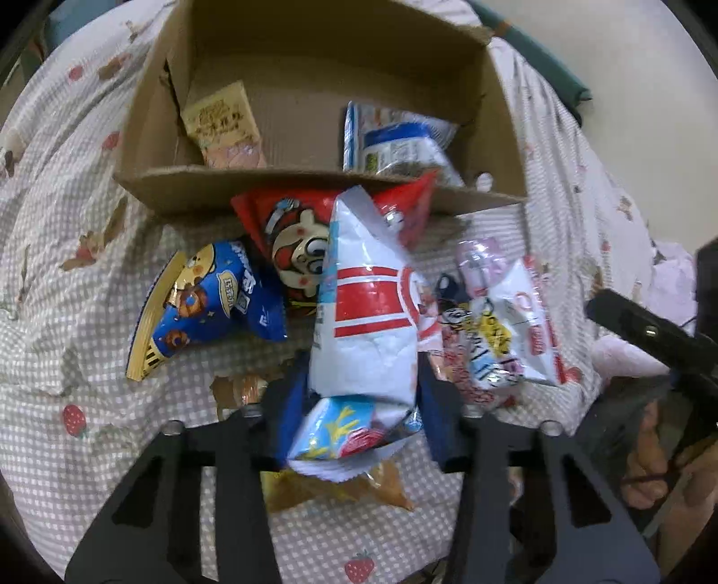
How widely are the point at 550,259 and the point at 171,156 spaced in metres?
0.413

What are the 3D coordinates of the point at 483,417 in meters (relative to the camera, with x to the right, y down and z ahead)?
(0.037, 0.038, 0.070)

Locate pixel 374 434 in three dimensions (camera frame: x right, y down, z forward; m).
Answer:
(0.004, 0.048, 0.082)

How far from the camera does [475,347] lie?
171 mm

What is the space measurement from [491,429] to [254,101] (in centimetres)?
27.6

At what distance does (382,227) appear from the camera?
11.2 centimetres

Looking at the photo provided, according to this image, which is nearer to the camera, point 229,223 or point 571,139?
point 229,223

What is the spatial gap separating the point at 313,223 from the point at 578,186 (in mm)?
534

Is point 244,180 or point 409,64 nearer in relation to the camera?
point 244,180

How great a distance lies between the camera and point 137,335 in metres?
0.109

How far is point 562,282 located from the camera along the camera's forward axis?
0.943 ft

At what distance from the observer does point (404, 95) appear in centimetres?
25.1

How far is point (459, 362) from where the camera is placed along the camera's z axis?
6.80 inches

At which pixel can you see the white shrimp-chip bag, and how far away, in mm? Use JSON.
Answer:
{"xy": [368, 324], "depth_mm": 93}

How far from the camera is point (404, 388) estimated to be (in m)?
0.088

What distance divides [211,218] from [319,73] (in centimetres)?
18.4

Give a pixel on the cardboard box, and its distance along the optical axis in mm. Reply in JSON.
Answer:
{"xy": [307, 127], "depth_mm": 212}

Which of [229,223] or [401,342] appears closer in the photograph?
[401,342]

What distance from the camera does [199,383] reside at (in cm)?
13.7
